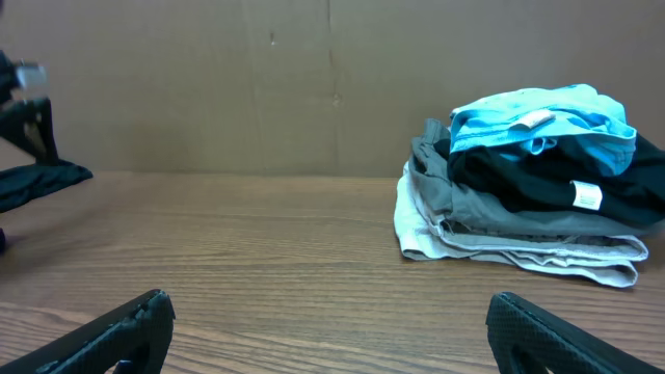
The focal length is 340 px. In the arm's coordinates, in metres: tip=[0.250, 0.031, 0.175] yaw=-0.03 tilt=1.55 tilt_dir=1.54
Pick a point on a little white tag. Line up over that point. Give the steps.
Little white tag: pixel (587, 191)
Going straight down, the gripper lands: below the image
Gap right in the image ≈ 0.274 m
Gap up in the image ≈ 0.257 m
Image right, in the arm's axes = (cos(yaw), sin(yaw)) = (cos(-0.03), sin(-0.03)) = (1.000, -0.030)
Image up, in the arm's axes = (-sin(yaw), cos(yaw)) = (0.030, 1.000)
Move = gap right × image right + gap up × image up = 0.274 × (1.000, -0.030) + 0.257 × (0.030, 1.000) = (0.282, 0.249) m
Goal = tip + move = (0.250, 0.031) + (0.282, 0.249) = (0.532, 0.280) m
Length of the move = √(0.282² + 0.249²) = 0.376 m
Lined up already (within 0.02 m)? 0.376 ≥ 0.02, so no
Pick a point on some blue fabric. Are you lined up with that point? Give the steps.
Blue fabric: pixel (589, 114)
Going straight down, the gripper lands: below the image
Gap right in the image ≈ 0.279 m
Gap up in the image ≈ 0.293 m
Image right, in the arm's axes = (cos(yaw), sin(yaw)) = (cos(-0.03), sin(-0.03)) = (1.000, -0.030)
Image up, in the arm's axes = (-sin(yaw), cos(yaw)) = (0.030, 1.000)
Move = gap right × image right + gap up × image up = 0.279 × (1.000, -0.030) + 0.293 × (0.030, 1.000) = (0.288, 0.285) m
Goal = tip + move = (0.250, 0.031) + (0.288, 0.285) = (0.538, 0.316) m
Length of the move = √(0.288² + 0.285²) = 0.405 m
Lined up (within 0.02 m)? 0.405 ≥ 0.02, so no
